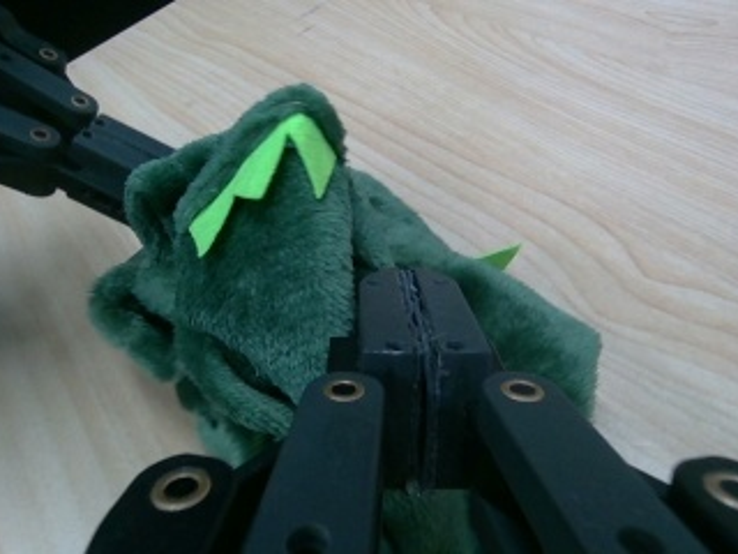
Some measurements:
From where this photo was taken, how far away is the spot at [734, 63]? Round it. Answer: Approximately 0.24 m.
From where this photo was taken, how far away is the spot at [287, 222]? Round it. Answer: Approximately 0.11 m.
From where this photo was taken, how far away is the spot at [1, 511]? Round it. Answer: Approximately 0.19 m.
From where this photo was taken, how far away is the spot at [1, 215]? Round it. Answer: Approximately 0.31 m.
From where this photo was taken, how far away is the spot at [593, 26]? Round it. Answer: Approximately 0.29 m.
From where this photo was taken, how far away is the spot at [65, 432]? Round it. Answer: Approximately 0.20 m.
